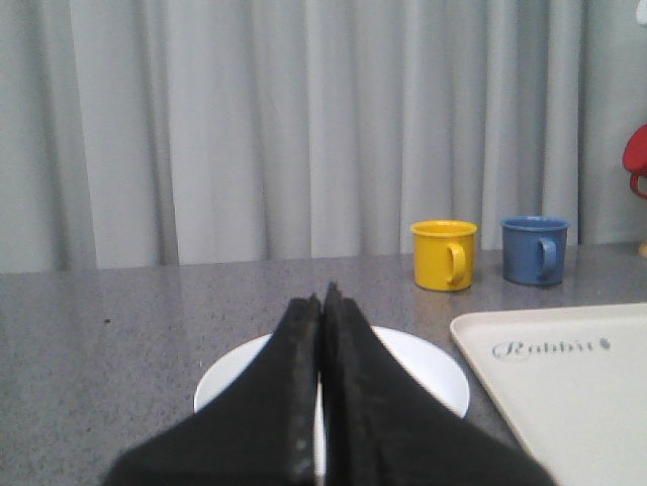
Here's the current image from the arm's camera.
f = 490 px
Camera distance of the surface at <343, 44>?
69.9cm
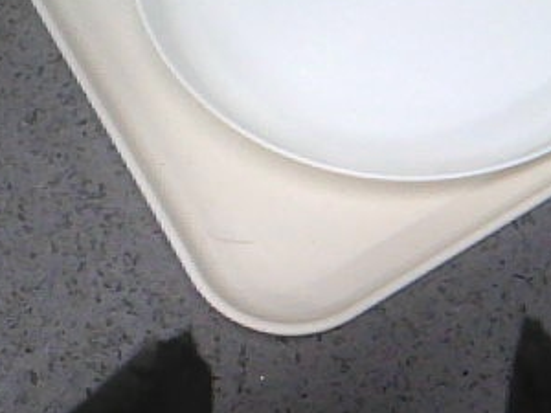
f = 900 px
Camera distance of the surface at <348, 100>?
29.3cm
